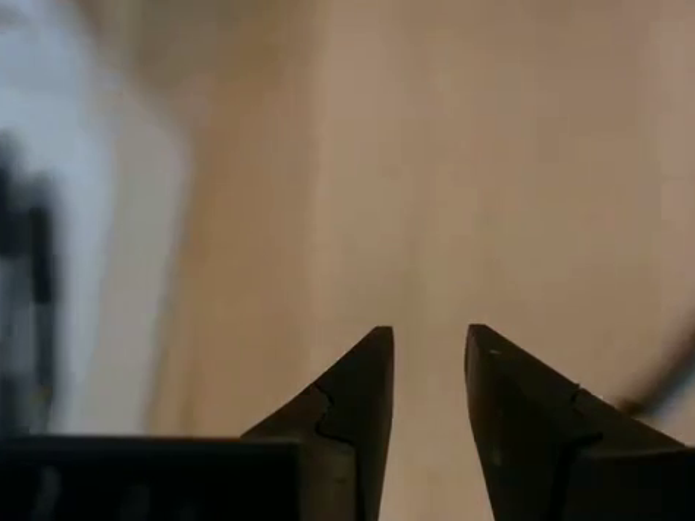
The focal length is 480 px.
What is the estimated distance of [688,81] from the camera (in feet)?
0.598

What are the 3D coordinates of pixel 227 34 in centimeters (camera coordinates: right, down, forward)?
(-5.1, -9.7, 20.7)

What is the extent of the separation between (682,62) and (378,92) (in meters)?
0.126

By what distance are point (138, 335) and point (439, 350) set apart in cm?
12.6

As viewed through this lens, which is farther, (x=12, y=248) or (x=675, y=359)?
(x=12, y=248)

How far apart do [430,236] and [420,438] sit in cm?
8.2

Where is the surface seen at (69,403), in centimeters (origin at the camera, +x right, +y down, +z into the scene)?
(-11.6, 6.0, 20.5)

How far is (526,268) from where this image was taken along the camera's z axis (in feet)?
0.616

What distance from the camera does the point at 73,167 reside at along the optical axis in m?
0.210

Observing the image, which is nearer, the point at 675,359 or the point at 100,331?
the point at 675,359

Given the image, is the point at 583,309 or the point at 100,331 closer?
the point at 583,309

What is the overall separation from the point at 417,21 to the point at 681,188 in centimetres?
12.8

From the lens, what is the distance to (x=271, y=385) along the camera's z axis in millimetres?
198

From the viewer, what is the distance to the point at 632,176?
0.184 meters

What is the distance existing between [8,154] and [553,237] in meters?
0.233

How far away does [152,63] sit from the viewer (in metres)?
0.210

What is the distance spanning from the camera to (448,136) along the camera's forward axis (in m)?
0.194

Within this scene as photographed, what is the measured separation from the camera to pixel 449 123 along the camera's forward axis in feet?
0.636

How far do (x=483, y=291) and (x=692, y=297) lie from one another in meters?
0.084

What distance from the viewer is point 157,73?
0.210 metres

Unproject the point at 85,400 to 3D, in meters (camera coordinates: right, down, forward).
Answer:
(-0.109, 0.059, 0.205)
